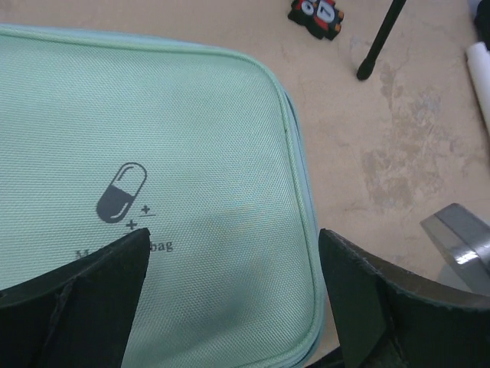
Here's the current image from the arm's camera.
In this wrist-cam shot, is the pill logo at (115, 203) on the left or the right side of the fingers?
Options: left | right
left

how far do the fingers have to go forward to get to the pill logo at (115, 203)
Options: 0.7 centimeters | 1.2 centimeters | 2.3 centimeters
2.3 centimeters

